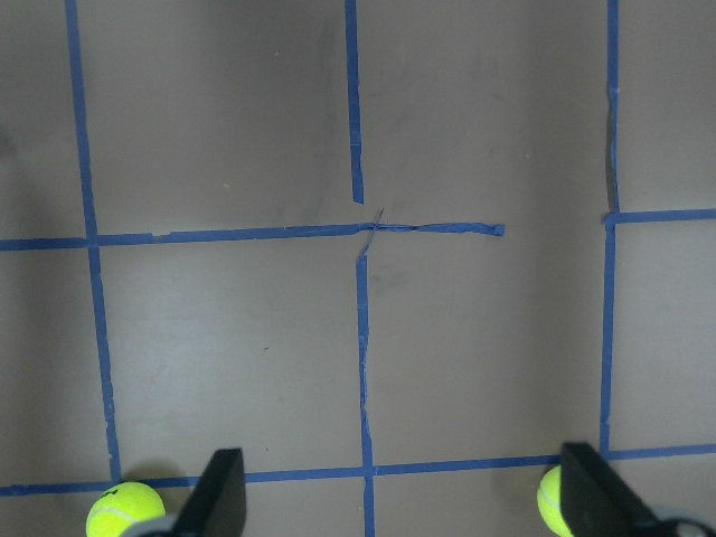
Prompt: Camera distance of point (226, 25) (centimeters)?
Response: Around 45.4 cm

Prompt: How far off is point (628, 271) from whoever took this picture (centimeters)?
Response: Around 49.7 cm

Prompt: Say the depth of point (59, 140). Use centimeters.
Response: Around 46.0 cm

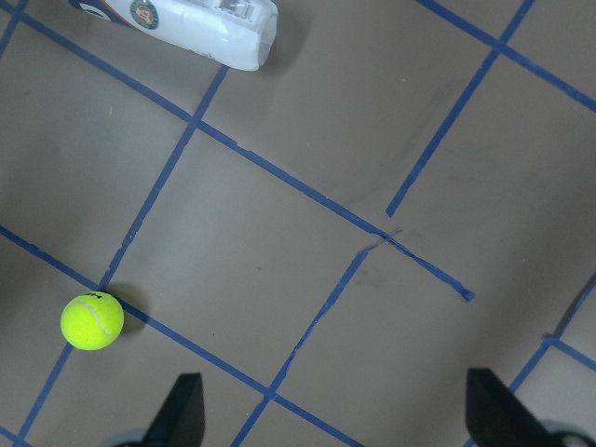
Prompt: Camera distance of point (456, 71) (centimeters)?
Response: Around 46.7 cm

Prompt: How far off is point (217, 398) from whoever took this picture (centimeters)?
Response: Around 53.7 cm

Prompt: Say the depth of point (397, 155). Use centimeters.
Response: Around 48.3 cm

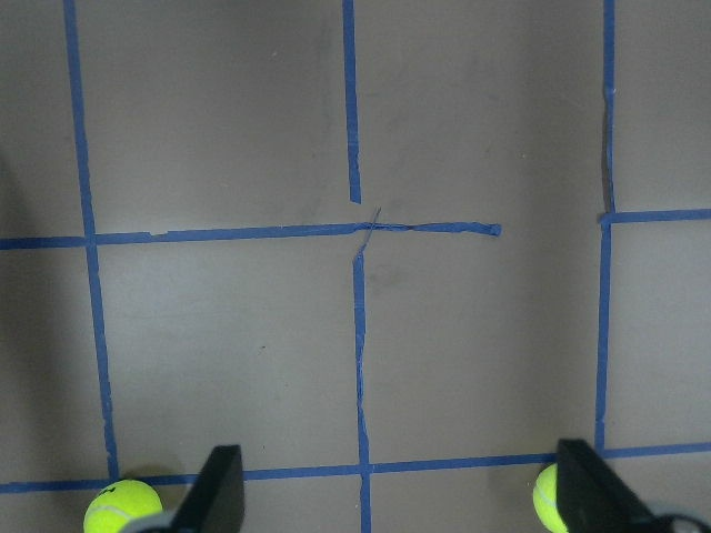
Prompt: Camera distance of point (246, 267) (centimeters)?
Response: Around 48.0 cm

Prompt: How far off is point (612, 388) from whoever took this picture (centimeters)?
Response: Around 51.1 cm

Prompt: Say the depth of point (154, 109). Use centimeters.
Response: Around 45.9 cm

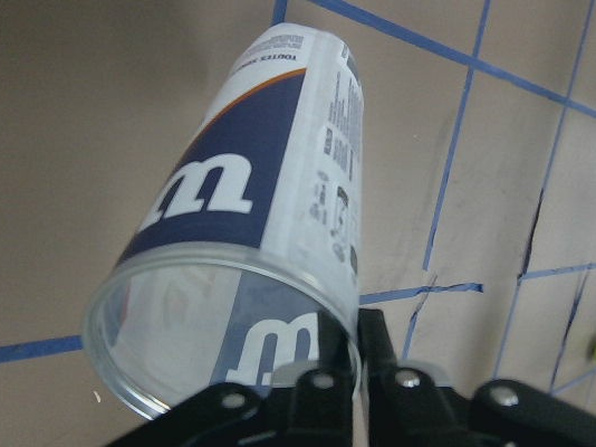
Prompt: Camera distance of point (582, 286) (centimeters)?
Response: Around 94.9 cm

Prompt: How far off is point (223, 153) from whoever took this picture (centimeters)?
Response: Around 16.2 cm

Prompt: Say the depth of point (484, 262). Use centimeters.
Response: Around 66.9 cm

